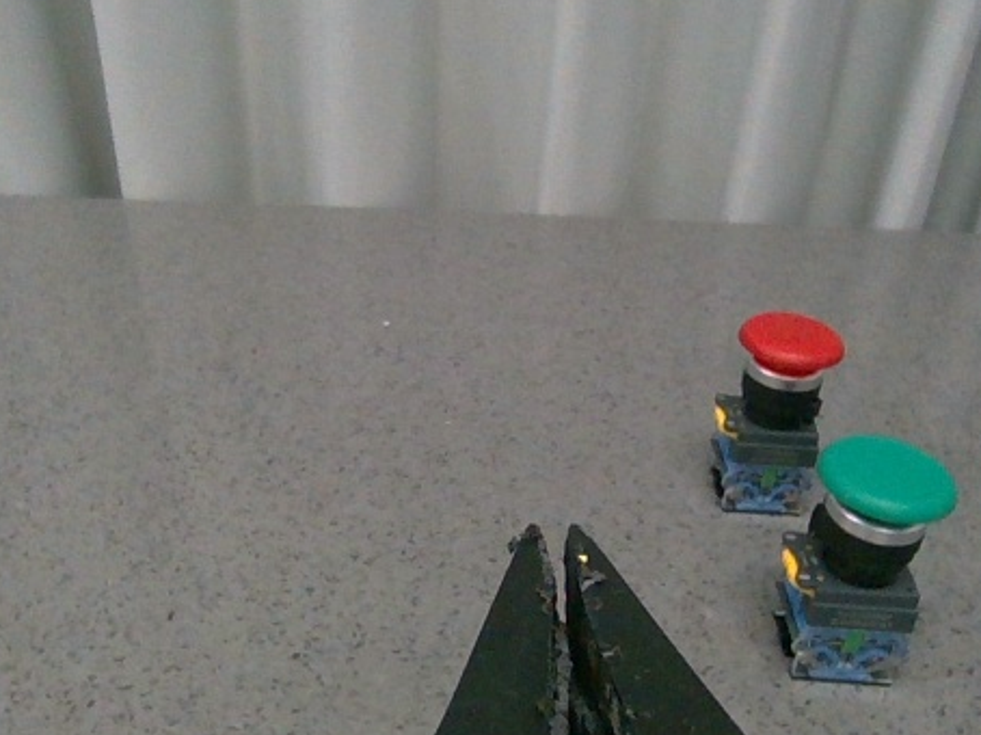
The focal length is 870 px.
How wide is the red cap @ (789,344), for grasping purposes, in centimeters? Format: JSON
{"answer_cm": 3.7}
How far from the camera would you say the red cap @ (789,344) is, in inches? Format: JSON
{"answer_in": 12.6}
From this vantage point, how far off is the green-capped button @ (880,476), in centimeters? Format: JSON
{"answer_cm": 24.7}
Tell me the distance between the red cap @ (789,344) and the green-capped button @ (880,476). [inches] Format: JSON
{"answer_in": 3.3}
